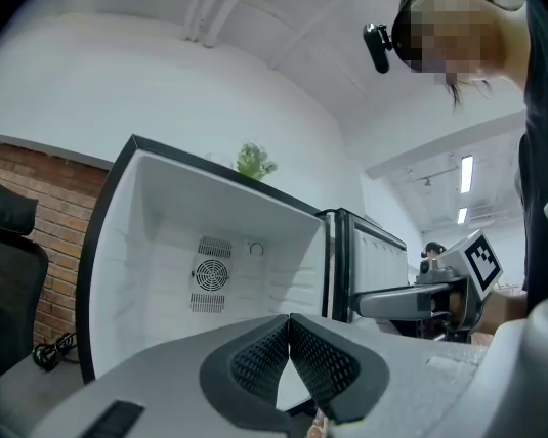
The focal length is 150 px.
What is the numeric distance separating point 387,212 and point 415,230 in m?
2.338

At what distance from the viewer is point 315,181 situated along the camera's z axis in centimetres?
128.6

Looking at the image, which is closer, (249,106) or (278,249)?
(278,249)

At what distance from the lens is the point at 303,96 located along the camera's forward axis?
64.38 inches

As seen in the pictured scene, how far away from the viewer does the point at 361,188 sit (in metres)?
1.248

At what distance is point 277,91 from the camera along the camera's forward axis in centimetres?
135.5

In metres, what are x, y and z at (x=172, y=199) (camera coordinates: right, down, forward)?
(-0.200, -0.042, 0.283)

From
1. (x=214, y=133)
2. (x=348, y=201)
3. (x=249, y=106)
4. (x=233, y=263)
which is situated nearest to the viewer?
(x=233, y=263)

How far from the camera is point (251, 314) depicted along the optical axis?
1.330 feet

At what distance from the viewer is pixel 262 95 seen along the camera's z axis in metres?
1.215

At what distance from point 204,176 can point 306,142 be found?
1.372 metres

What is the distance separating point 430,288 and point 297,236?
31.5 centimetres

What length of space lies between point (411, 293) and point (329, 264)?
0.218 metres

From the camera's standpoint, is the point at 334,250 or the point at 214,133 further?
the point at 214,133

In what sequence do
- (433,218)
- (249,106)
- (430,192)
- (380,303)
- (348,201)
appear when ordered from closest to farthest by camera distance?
(380,303) → (249,106) → (348,201) → (430,192) → (433,218)

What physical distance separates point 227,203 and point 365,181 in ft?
4.812

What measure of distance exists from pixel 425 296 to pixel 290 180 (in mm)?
1089

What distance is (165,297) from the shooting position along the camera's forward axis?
0.311 meters

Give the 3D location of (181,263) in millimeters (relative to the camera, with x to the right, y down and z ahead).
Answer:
(-234, 107, 355)

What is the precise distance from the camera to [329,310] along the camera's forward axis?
0.936 feet

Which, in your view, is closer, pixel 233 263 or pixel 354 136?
pixel 233 263

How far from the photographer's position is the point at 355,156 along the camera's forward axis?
1.554 meters

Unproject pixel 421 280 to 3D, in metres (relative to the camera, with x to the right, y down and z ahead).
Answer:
(0.202, 0.082, 0.146)
